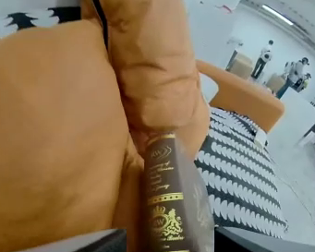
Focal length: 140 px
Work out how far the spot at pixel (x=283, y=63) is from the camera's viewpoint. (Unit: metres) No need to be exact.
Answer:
approximately 3.57 metres
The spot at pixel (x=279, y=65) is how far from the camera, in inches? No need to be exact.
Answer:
approximately 145 inches
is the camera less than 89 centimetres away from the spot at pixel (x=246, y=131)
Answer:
yes
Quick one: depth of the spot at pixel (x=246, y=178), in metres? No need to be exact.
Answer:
approximately 0.32 metres
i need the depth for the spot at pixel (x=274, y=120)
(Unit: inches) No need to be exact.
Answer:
approximately 22 inches
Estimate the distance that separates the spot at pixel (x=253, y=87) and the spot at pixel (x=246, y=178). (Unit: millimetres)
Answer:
approximately 462 millimetres
